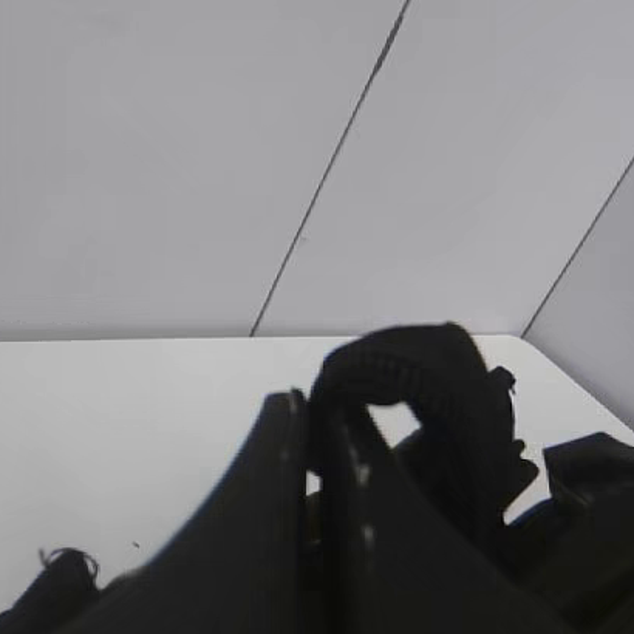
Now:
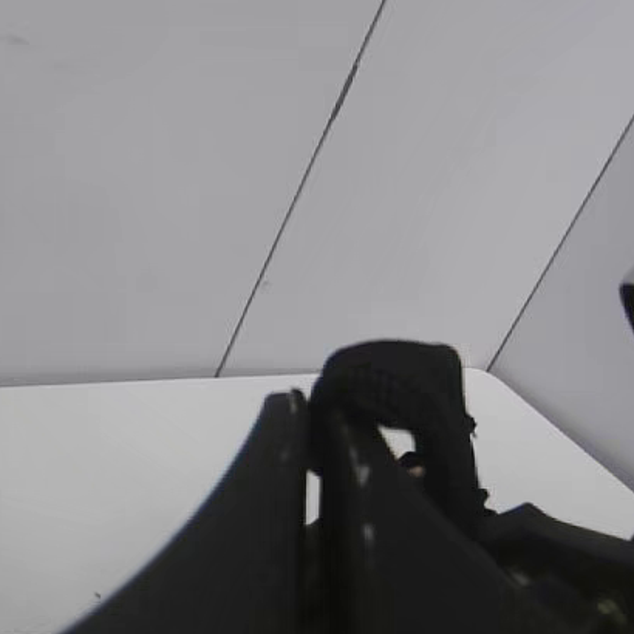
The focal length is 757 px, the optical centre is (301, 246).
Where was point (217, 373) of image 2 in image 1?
[252, 331]
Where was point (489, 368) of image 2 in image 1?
[523, 335]
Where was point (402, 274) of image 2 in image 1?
[439, 237]
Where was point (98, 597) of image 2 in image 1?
[136, 548]
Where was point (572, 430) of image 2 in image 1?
[607, 398]
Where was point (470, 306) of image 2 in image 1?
[506, 272]
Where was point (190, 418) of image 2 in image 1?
[226, 374]
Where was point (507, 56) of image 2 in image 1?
[554, 14]
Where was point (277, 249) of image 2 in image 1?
[314, 209]
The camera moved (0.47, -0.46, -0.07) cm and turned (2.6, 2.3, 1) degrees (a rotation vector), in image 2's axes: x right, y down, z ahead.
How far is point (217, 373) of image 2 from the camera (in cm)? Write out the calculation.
Match in image 1: (252, 331)
Lens distortion: small
With the camera's turn undone = (252, 331) rotated by (-2.6, -2.3, -1) degrees = (223, 367)
Disparity in x = 223 - 217 = 6 px, too small to triangulate
Depth by eye ≈ 64.3 cm
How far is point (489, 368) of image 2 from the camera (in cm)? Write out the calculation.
Match in image 1: (523, 335)
Lens distortion: small
With the camera's turn undone = (523, 335) rotated by (-2.6, -2.3, -1) degrees = (493, 365)
Disparity in x = 493 - 489 = 4 px, too small to triangulate
Depth by eye ≈ 87.8 cm
